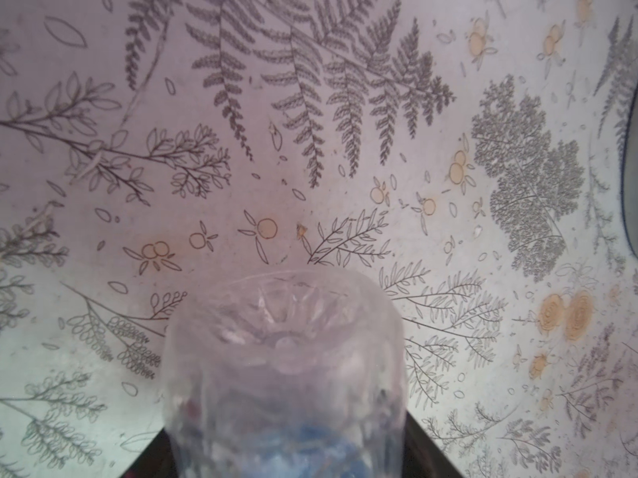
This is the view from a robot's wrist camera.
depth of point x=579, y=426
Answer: 24.9 cm
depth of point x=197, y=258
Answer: 9.7 cm
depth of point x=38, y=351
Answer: 7.9 cm
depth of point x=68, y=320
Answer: 8.2 cm
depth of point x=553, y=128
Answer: 17.9 cm
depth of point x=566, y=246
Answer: 20.2 cm
